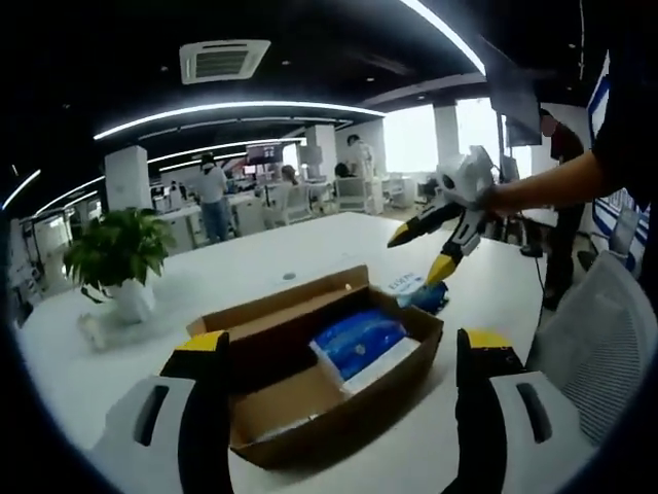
> Now determine: the blue soft pack at pixel <358, 340> or the brown shoe box at pixel <350, 412>, which is farther from the camera? Use a full sentence.
Looking at the blue soft pack at pixel <358, 340> and the brown shoe box at pixel <350, 412>, the one further back is the blue soft pack.
> distance camera pixel <395, 273>
Report lengths in cm. A rough figure will do. Use a full sentence.
Pixel <395, 273> appears at a camera distance of 58 centimetres.
> Where along the depth axis is pixel <158, 189>, counting from the camera in cm? A rough figure will do. Use a full sentence.
The distance between the lens and pixel <158, 189> is 491 centimetres.
> Please determine how far apart the brown shoe box at pixel <350, 412> and the blue soft pack at pixel <358, 340> are. Report lengths in cm. A rough figure will do. Use a full sentence.
The real-world distance between the brown shoe box at pixel <350, 412> and the blue soft pack at pixel <358, 340> is approximately 11 centimetres.
> I'd like the distance from the camera to pixel <421, 302>. Report lengths in cm. A rough figure will do. Use a full sentence.
Measured from the camera, pixel <421, 302> is 38 centimetres away.
> Pixel <450, 142> and pixel <423, 375>: which one is nearer to the camera? Use a full sentence.
Comparing pixel <450, 142> and pixel <423, 375>, the smaller distance from the camera belongs to pixel <423, 375>.
> I'm trying to tell which is farther from the camera, pixel <298, 200> or pixel <198, 340>. Use a full sentence.
Between pixel <198, 340> and pixel <298, 200>, the one that lies farther from the camera is pixel <298, 200>.
